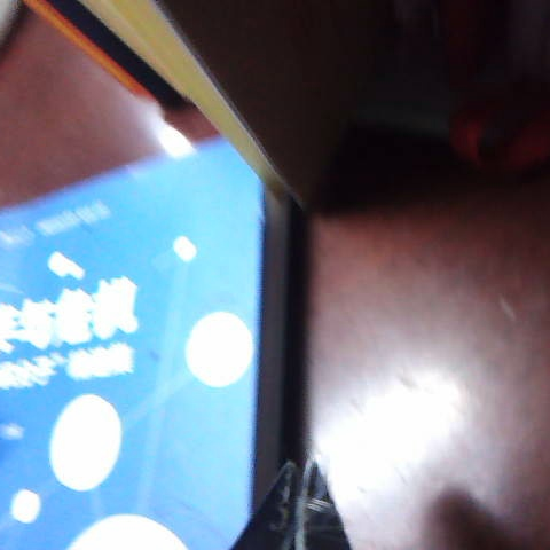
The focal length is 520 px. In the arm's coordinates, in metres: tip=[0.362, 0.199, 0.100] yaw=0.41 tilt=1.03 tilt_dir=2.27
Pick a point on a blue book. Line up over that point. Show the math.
Blue book: pixel (118, 283)
Spot straight below the gripper: (397, 487)
Offset right in the image ≈ -0.096 m
Offset up in the image ≈ 0.065 m
Image right, in the arm's axes = (cos(yaw), sin(yaw)) = (cos(0.41), sin(0.41)) = (0.917, 0.399)
Image up, in the arm's axes = (-sin(yaw), cos(yaw)) = (-0.399, 0.917)
Move = offset right · image right + offset up · image up = -0.096 · (0.917, 0.399) + 0.065 · (-0.399, 0.917) = (-0.114, 0.021) m
New position = tip + move = (0.362, 0.199) + (-0.114, 0.021) = (0.248, 0.220) m
Distance to move = √((-0.114)² + 0.021²) = 0.116 m
Already lined up (within 0.02 m)? 0.116 ≥ 0.02, so no
